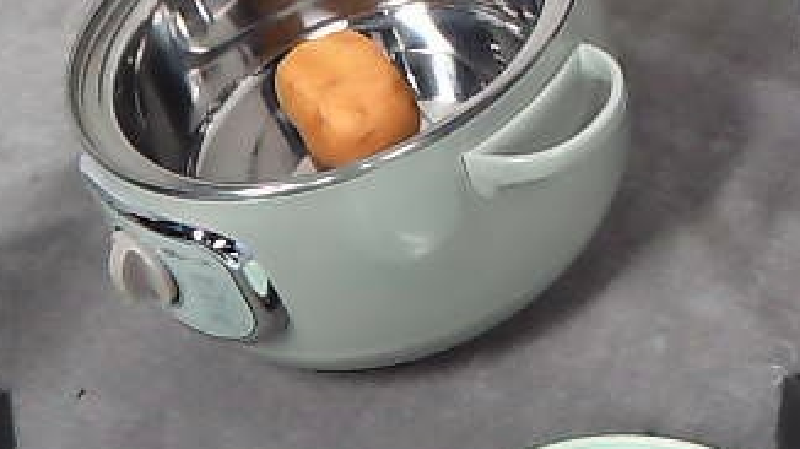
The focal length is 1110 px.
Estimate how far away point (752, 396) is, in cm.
44.7
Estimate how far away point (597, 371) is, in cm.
47.5
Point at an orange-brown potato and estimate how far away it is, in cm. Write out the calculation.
Pixel: (344, 96)
Edge pixels: (292, 121), (395, 70)
Span in the image = sqrt((395 - 292)**2 + (121 - 70)**2) = 115 px
Physical span ~ 5.5 cm
Depth = focal length * physical span / span in the image = 1110 * 5.5 / 115 = 53.1 cm
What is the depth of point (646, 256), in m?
0.510
